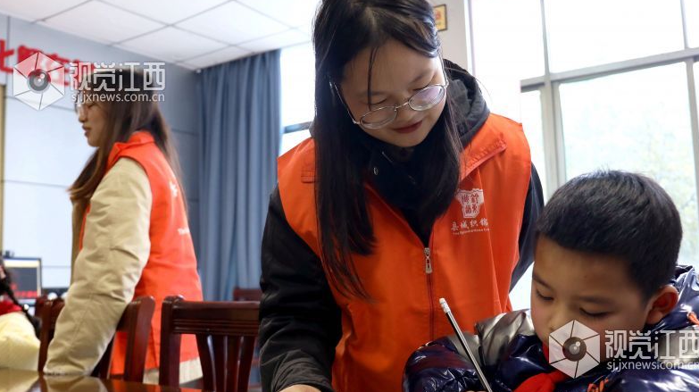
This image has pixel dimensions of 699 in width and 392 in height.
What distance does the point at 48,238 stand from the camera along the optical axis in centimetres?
463

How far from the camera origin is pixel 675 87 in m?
3.89

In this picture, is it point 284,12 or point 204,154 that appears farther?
point 204,154

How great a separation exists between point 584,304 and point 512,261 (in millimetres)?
349

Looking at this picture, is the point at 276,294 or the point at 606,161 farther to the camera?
the point at 606,161

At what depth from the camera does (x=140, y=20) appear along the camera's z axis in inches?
182

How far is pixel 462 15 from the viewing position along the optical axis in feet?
9.45

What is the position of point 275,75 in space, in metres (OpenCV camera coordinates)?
(-0.58, -0.94, 5.37)

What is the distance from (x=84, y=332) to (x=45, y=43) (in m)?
3.70

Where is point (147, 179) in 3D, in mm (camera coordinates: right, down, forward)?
(-537, -45, 1831)

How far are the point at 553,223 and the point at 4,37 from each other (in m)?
4.57

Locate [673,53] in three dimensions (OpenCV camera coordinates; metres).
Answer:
(1.85, -0.81, 3.84)

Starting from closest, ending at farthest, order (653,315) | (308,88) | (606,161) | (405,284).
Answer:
(653,315), (405,284), (606,161), (308,88)

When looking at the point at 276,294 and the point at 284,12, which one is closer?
the point at 276,294

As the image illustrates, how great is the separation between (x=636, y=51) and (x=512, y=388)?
3.65m

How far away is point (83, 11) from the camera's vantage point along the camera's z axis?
4453mm

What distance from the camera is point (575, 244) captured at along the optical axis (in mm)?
761

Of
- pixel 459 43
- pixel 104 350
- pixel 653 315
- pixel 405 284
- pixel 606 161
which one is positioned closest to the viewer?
pixel 653 315

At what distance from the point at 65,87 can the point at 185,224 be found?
3395 mm

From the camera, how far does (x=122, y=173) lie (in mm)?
1806

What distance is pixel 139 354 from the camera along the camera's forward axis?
4.97 feet

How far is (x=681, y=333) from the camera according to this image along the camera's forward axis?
0.76 meters

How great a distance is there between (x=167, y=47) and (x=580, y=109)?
3.05 metres
